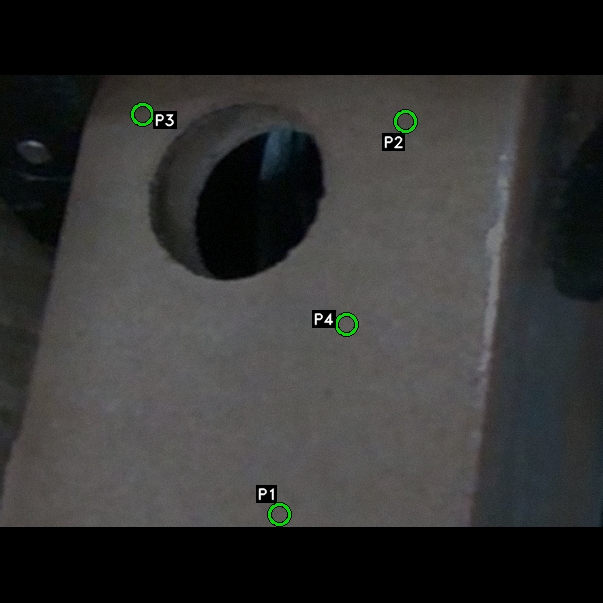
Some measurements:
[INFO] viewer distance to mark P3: 12 cm
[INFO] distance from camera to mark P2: 11 cm
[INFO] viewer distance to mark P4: 11 cm
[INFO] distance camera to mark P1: 11 cm
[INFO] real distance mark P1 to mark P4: 2 cm
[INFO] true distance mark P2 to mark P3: 3 cm
